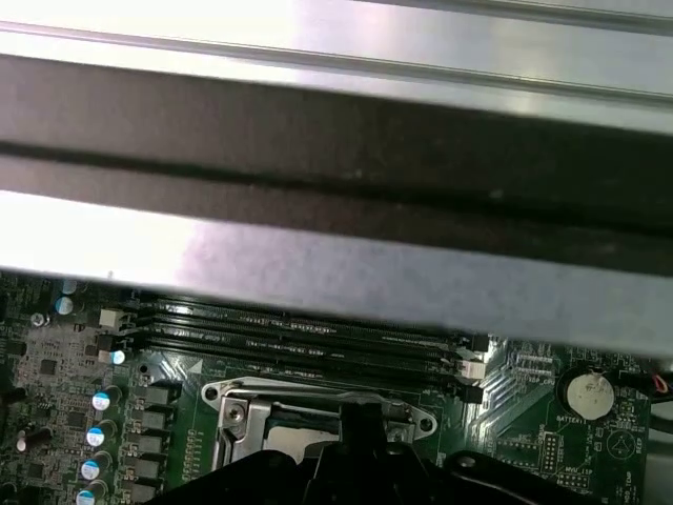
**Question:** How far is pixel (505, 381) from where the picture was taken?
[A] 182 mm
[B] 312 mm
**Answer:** A

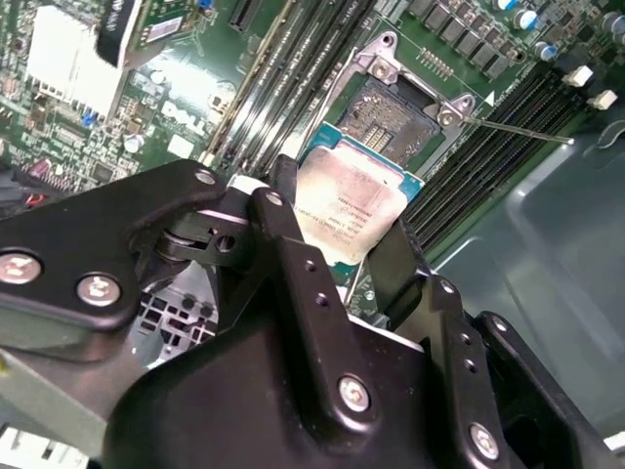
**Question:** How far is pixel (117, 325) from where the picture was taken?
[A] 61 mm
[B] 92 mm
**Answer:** A

